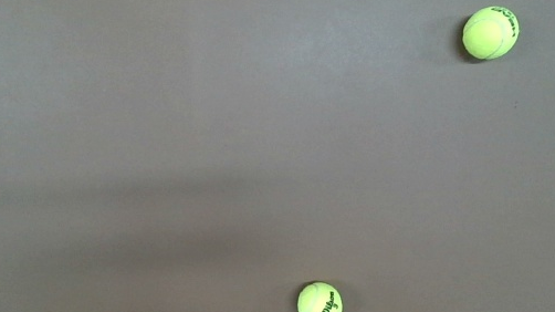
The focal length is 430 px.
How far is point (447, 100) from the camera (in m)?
0.622
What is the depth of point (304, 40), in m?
0.611
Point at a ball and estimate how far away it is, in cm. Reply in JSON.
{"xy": [492, 31], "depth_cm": 54.7}
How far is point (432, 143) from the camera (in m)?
0.636
